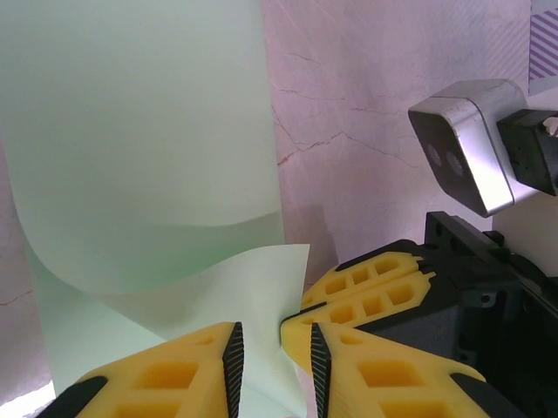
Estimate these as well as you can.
- the paper at (136, 124) gripper-relative location: left: 5 cm, up: 5 cm, forward: 4 cm
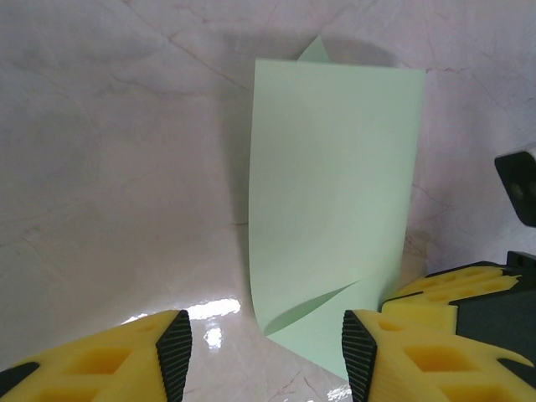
- the paper at (336, 129) gripper-relative location: right: 3 cm, up: 4 cm, forward: 7 cm
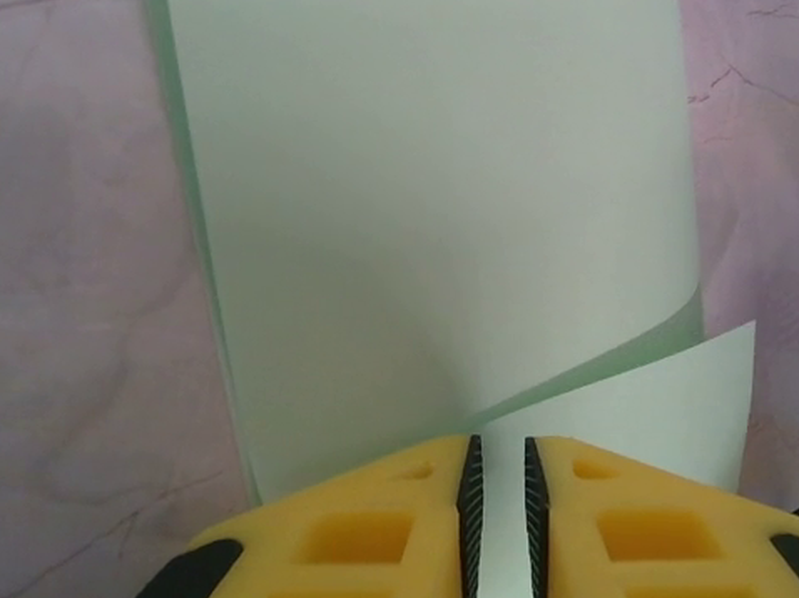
- the paper at (415, 17) gripper-relative location: left: 1 cm, up: 6 cm, forward: 3 cm
